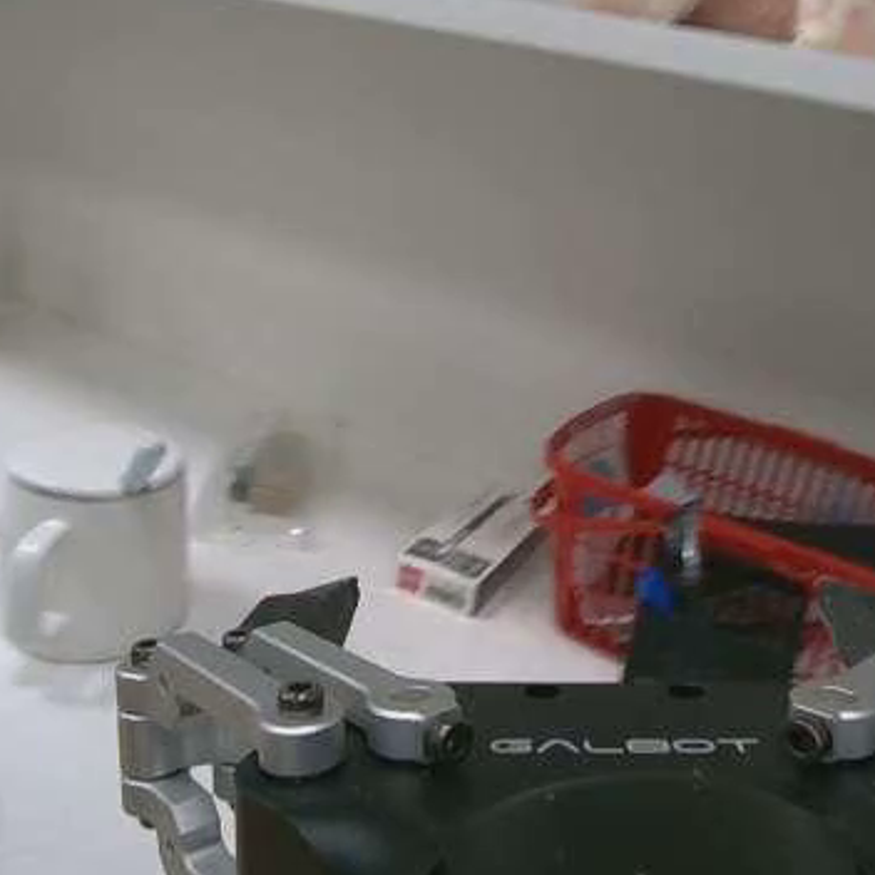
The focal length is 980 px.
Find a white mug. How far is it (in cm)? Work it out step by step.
Location: (93, 515)
Edges: (93, 428), (93, 659)
Apparent span = 659 - 428 = 231 px
Actual span ~ 11.7 cm
Distance from the camera = focal length * actual span / apparent span = 980 * 11.7 / 231 = 49.6 cm
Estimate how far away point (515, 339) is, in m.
0.740
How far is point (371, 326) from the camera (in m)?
0.795
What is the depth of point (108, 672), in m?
0.483
